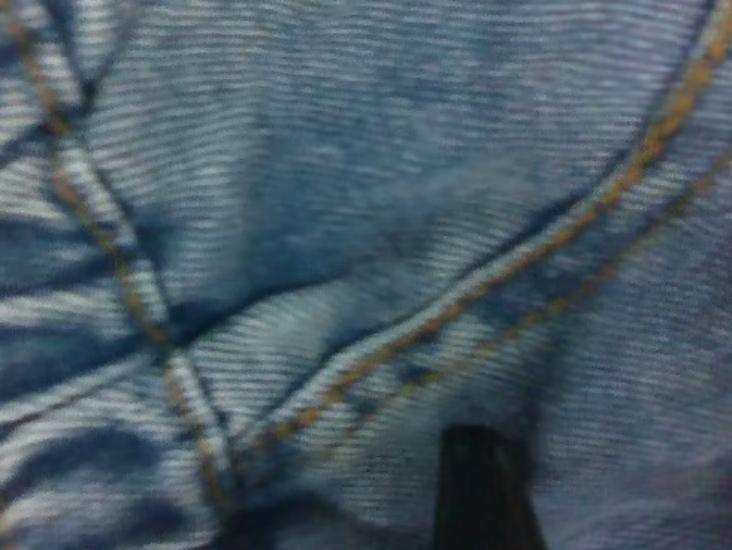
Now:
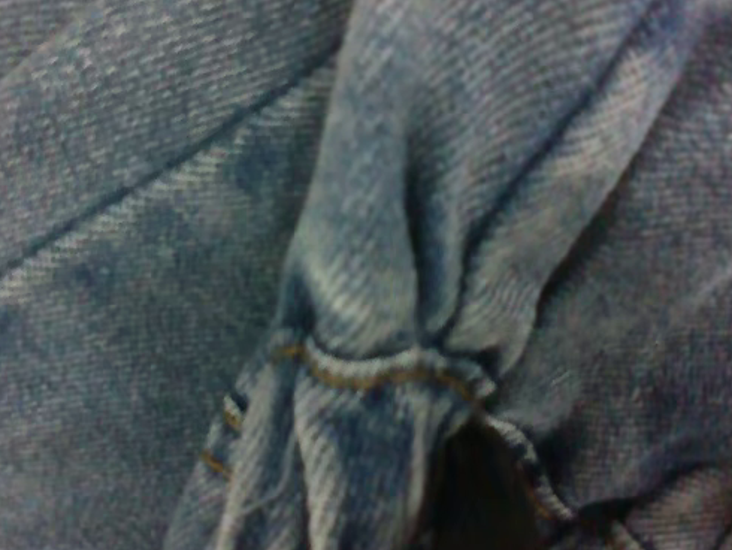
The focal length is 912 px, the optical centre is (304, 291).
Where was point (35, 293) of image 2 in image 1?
out of view
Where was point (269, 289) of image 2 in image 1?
out of view
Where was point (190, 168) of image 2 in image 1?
out of view
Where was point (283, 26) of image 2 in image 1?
out of view
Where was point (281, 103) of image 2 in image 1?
out of view
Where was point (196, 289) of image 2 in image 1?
out of view
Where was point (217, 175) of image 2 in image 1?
out of view
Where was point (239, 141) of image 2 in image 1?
out of view
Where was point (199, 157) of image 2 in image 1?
out of view
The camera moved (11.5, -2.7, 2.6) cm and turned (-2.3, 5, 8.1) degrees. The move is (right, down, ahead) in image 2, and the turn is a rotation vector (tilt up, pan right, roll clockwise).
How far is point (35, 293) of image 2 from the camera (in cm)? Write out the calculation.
In image 1: out of view, so can't triangulate
Estimated depth ≈ 12.0 cm
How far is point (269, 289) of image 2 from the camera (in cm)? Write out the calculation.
In image 1: out of view, so can't triangulate
Estimated depth ≈ 12.2 cm
